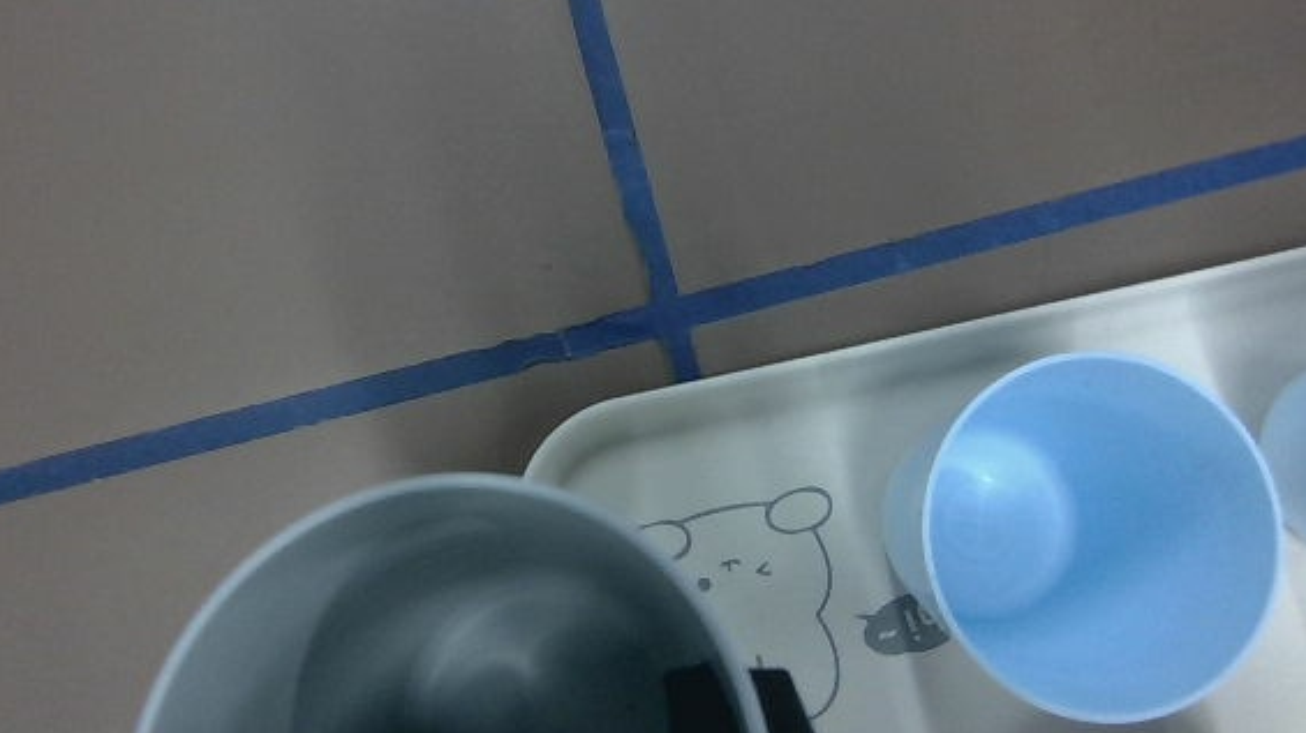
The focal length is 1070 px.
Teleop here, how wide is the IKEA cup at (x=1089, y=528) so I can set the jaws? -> 0.080 m.
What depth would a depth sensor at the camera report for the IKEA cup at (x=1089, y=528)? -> 0.275 m.
